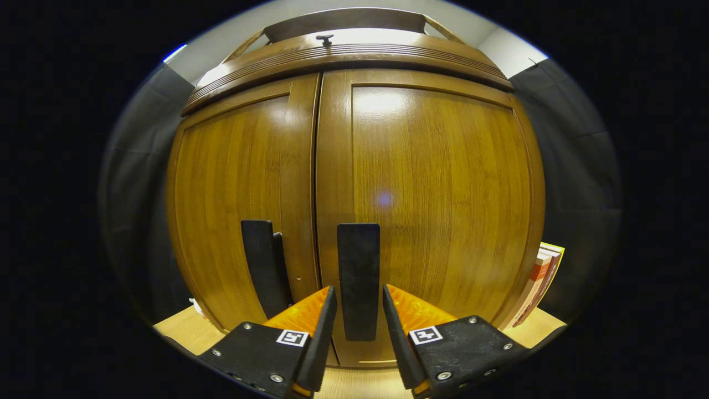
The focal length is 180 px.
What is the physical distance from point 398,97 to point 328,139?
0.092 m

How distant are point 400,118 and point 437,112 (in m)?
0.046

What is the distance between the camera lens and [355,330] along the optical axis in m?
0.136

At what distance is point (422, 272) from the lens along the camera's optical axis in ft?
0.532

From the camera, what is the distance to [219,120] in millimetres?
167

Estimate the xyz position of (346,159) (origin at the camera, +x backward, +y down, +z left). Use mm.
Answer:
(-159, -46, 9)

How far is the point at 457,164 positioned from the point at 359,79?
0.490 ft

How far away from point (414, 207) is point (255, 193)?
0.162 m

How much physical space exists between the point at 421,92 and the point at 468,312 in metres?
0.318

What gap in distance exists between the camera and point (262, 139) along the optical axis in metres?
0.164

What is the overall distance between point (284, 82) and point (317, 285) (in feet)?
0.904

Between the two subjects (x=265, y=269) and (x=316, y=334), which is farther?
(x=265, y=269)

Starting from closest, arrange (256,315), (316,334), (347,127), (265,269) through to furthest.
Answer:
(316,334)
(265,269)
(347,127)
(256,315)

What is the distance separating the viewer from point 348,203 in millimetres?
161

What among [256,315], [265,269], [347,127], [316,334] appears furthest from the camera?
[256,315]

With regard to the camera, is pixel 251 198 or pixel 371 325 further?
pixel 251 198

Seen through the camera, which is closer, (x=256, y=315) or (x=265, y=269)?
(x=265, y=269)

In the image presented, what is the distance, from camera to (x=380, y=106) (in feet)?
0.510

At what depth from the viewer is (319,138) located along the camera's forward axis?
0.159 meters

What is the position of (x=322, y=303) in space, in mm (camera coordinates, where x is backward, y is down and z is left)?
(-114, 87, 26)

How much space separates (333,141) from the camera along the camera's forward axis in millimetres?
159

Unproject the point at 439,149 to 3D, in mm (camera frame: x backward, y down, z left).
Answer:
(-154, -61, -82)

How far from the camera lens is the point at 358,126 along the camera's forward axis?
158 mm
